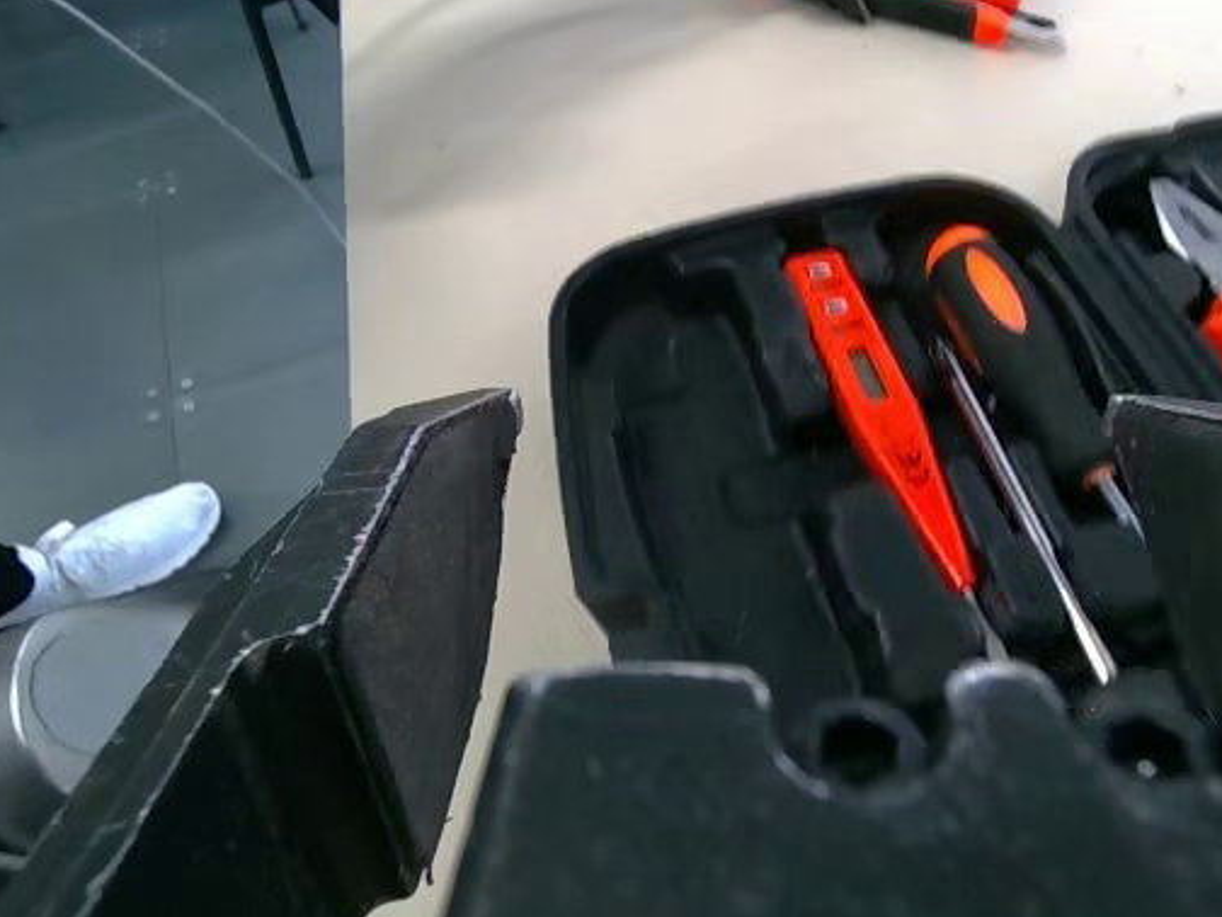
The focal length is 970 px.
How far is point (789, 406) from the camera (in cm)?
24.2
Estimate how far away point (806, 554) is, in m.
0.228
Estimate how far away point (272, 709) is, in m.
0.057
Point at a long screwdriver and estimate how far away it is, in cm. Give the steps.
Pixel: (1002, 326)
Edge pixels: (1001, 409), (1073, 359)
Size in the image = √((1073 − 1001)² + (409 − 359)²) = 88 px
Real size ≈ 2.2 cm
Distance from the camera = focal length × real size / size in the image = 970 × 2.2 / 88 = 24.2 cm
